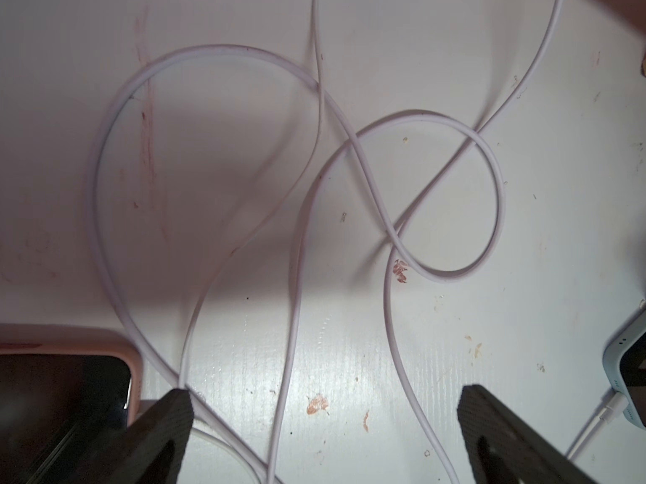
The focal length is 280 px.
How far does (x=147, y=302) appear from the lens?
149 millimetres

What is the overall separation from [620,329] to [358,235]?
0.240 meters

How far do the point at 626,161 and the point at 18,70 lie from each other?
1.322 feet

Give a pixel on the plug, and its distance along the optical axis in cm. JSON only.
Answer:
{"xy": [615, 400], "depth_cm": 22.2}

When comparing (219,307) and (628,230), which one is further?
(628,230)

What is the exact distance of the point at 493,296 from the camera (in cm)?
19.9

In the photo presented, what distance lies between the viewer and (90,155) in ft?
0.463

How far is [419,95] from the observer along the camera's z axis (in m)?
0.182

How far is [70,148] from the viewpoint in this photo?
0.139m

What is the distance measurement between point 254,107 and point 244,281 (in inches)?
3.61

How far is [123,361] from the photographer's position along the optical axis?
138 mm

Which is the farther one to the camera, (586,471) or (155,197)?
(586,471)

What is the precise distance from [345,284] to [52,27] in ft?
0.627

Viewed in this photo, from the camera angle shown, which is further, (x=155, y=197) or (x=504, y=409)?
(x=155, y=197)

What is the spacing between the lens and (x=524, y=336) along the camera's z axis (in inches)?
8.13

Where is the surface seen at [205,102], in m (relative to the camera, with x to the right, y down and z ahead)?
(-0.063, -0.071, 0.152)

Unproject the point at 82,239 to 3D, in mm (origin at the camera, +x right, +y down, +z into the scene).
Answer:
(-119, -1, 141)

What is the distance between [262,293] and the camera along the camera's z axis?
0.162m
